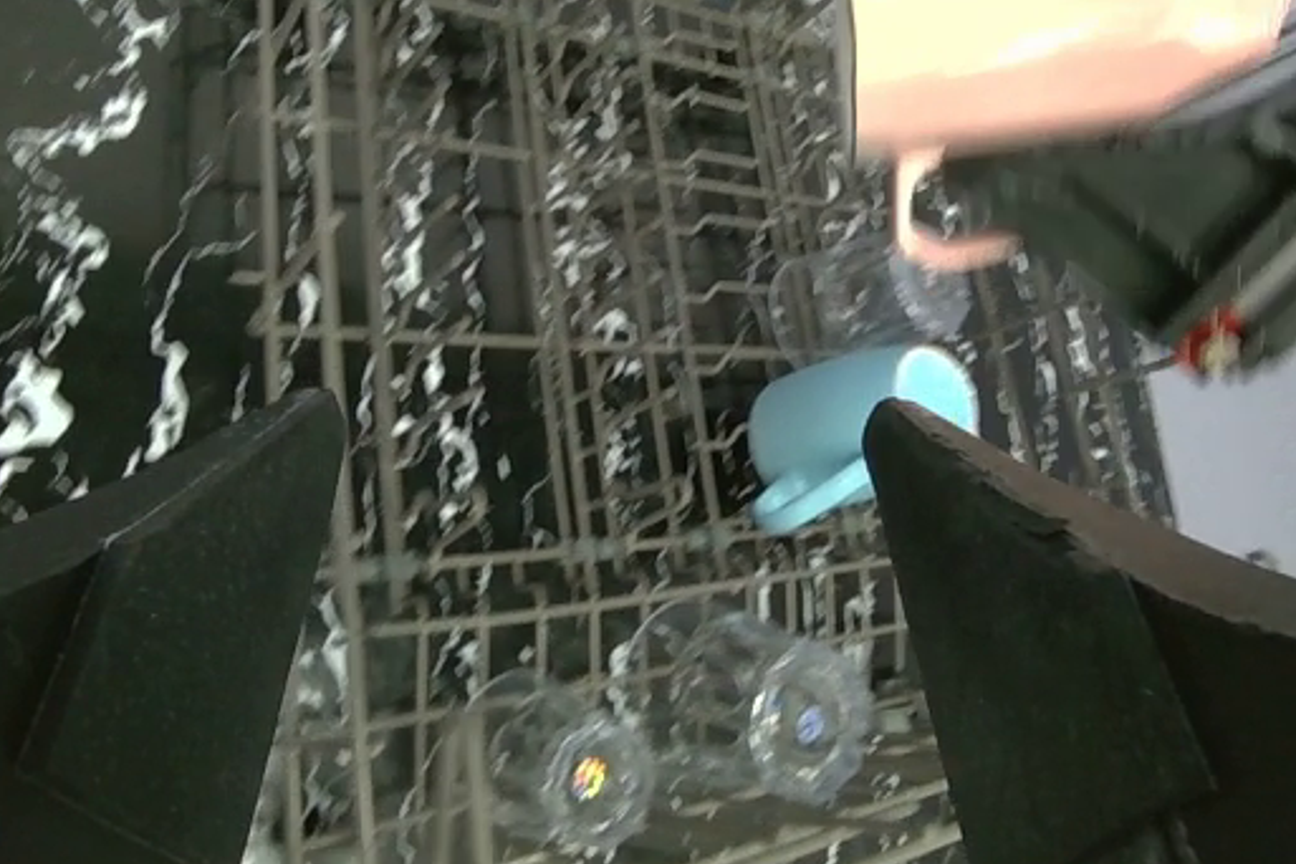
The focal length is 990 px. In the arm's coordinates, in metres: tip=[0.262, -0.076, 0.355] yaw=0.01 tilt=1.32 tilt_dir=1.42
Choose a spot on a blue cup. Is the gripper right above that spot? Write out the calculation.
Blue cup: pixel (807, 418)
Going straight down, the gripper lands at: (185, 616)
Error right in the picture ≈ 0.284 m
Error up in the picture ≈ 0.114 m
Picture right, in the arm's axes = (cos(yaw), sin(yaw)) = (cos(0.01), sin(0.01)) = (1.000, 0.010)
Picture up, in the arm's axes = (-sin(yaw), cos(yaw)) = (-0.010, 1.000)
Move = error right * picture right + error up * picture up = 0.284 * (1.000, 0.010) + 0.114 * (-0.010, 1.000) = (0.283, 0.117) m
Target = tip + move = (0.262, -0.076) + (0.283, 0.117) = (0.545, 0.041) m
Distance to move = sqrt(0.283^2 + 0.117^2) = 0.306 m
Lined up (within 0.02 m)? 0.306 >= 0.02, so no
